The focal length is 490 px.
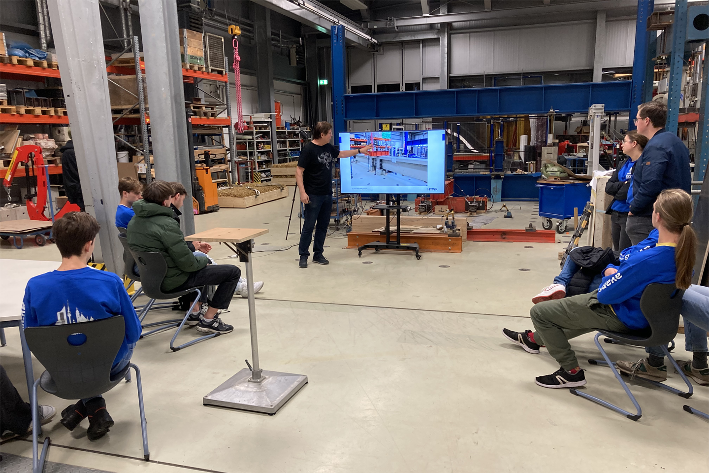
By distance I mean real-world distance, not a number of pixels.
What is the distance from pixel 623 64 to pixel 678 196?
687 inches

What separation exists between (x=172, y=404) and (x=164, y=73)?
10.5 feet

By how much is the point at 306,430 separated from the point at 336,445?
22 centimetres

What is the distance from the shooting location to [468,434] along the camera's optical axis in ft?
8.77

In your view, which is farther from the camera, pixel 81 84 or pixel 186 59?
pixel 186 59

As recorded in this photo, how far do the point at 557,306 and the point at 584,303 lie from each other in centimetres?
17

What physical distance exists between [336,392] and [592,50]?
18250 millimetres

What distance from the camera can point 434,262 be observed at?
21.3ft

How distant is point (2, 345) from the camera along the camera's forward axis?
4137 millimetres

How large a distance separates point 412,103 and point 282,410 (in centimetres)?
913

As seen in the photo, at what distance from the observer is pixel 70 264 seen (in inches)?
94.7

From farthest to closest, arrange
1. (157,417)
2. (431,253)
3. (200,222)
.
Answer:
(200,222)
(431,253)
(157,417)

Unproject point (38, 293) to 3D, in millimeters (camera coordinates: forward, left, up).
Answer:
(2324, 1503, -272)

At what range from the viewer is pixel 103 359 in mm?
2379

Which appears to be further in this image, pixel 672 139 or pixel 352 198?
pixel 352 198

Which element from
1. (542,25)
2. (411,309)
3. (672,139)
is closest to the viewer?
(672,139)

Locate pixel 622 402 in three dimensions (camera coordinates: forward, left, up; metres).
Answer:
(2.98, -1.63, -1.01)

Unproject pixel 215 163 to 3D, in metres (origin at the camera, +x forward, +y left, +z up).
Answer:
(14.11, 4.00, 2.09)

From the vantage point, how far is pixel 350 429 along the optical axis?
9.09 feet

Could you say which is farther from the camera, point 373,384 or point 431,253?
point 431,253

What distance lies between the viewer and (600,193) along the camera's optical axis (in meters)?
5.56

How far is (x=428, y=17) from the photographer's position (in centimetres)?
1795

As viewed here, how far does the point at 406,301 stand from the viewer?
16.3ft
